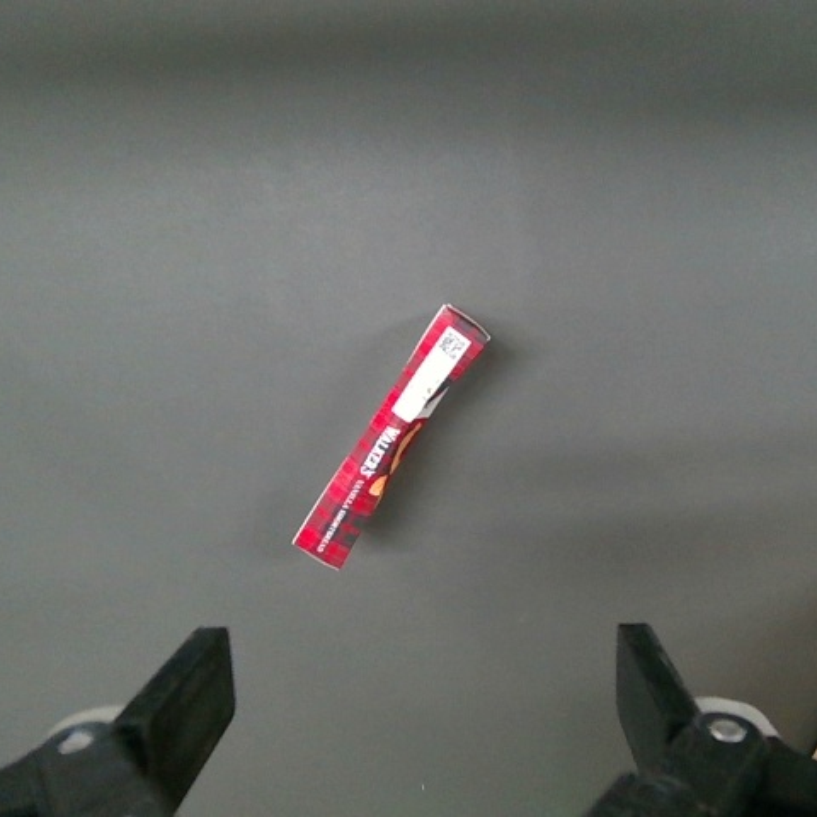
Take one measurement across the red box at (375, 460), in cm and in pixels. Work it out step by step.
True span ≈ 22.5 cm
Edges: (312, 558), (469, 317)
Apparent span = √((469 - 312)² + (558 - 317)²) = 288 px
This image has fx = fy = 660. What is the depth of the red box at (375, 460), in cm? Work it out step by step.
Depth = focal length · true span / apparent span = 660 · 22.5 / 288 = 51.6 cm
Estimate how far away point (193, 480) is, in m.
0.57
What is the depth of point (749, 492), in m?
0.57
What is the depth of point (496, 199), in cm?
53.1
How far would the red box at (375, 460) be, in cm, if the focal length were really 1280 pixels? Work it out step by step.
Depth = focal length · true span / apparent span = 1280 · 22.5 / 288 = 100.0 cm
